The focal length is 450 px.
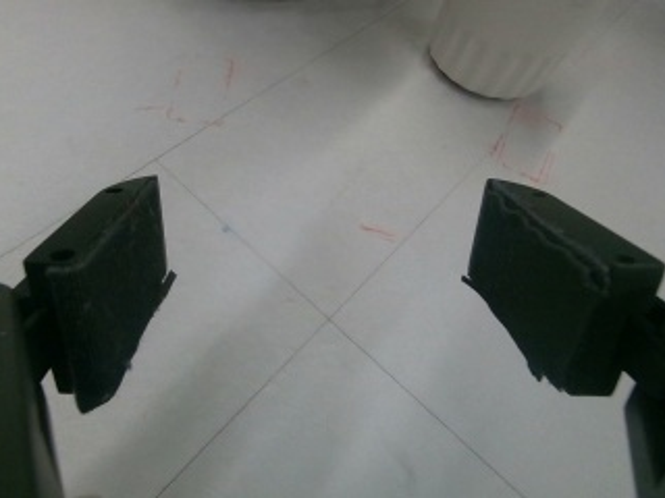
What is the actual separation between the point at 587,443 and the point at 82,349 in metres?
0.15

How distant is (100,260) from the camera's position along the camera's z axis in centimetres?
7.6

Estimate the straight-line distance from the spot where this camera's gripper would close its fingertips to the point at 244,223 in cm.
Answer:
6.6

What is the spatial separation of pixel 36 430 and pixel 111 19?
217mm

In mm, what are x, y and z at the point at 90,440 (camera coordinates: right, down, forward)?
(-68, 54, 120)

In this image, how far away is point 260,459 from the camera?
0.13 meters

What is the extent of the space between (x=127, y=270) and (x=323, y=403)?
79 millimetres

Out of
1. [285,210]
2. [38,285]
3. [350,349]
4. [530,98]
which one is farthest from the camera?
[530,98]

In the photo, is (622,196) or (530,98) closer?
(622,196)

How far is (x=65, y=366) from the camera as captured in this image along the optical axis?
0.08m

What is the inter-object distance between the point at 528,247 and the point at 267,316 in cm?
8.9

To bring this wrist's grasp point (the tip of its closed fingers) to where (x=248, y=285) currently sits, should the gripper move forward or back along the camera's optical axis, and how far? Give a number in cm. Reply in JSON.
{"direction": "forward", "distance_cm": 4.7}

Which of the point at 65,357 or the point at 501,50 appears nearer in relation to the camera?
the point at 65,357

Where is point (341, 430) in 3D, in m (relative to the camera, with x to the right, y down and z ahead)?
(0.003, 0.055, 0.137)

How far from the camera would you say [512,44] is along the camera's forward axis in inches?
7.77

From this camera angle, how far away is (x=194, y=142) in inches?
7.14

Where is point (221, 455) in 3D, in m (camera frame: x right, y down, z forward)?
(-0.032, 0.059, 0.127)

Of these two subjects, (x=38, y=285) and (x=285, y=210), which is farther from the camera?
(x=285, y=210)

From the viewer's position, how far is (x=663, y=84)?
0.865 feet

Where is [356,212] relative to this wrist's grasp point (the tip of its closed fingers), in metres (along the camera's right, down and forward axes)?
(0.015, -0.010, 0.073)

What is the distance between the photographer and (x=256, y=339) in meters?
0.15

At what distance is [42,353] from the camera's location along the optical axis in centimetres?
7.2

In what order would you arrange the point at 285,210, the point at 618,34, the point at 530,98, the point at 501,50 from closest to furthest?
the point at 285,210
the point at 501,50
the point at 530,98
the point at 618,34

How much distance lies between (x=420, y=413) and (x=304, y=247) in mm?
69

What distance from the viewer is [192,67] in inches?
7.95

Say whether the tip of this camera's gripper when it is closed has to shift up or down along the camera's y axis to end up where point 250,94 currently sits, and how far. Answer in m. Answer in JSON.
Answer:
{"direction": "up", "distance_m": 0.065}

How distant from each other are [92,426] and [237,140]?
4.71 inches
